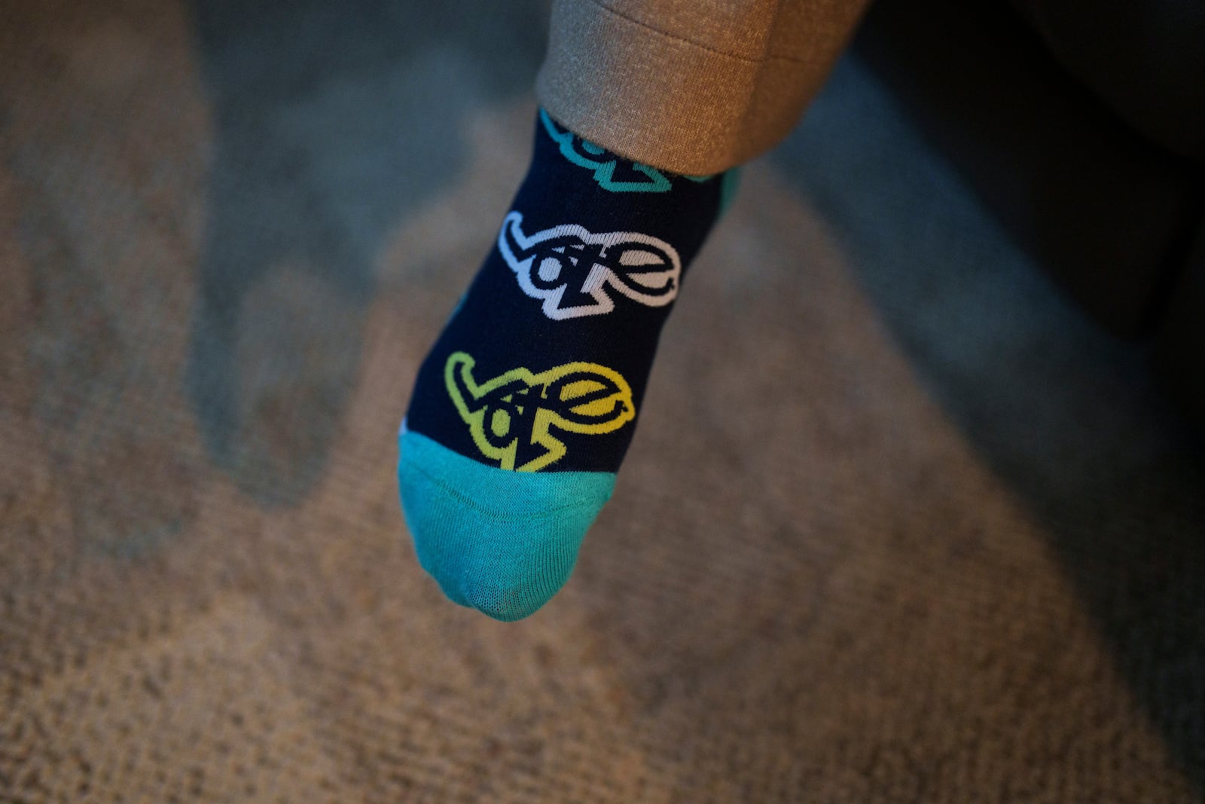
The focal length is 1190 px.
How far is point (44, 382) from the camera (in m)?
0.619
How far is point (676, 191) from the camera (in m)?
0.502
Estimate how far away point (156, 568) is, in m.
0.590
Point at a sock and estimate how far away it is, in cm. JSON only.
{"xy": [546, 370], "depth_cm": 48.8}
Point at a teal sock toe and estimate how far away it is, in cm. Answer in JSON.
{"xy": [494, 526], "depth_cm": 48.3}
